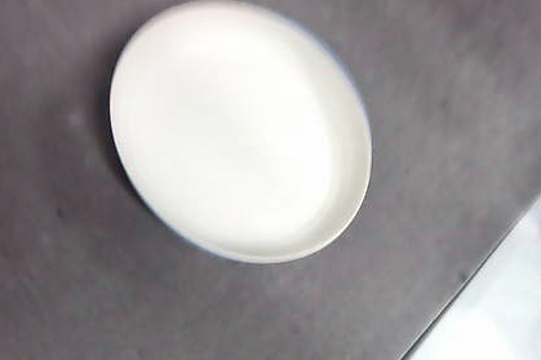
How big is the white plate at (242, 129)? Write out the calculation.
Actual size ≈ 20.6 cm
Edge pixels: (139, 29), (341, 230)
Size in pixels = √((341 − 139)² + (230 − 29)²) = 285 px
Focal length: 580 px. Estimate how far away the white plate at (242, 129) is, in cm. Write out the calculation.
Distance from the camera = focal length × actual size / size in pixels = 580 × 20.6 / 285 = 41.9 cm
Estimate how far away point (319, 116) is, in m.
0.489
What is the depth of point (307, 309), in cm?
46.1
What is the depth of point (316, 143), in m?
0.485
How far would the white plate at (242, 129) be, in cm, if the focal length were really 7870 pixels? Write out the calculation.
Distance from the camera = focal length × actual size / size in pixels = 7870 × 20.6 / 285 = 568.8 cm
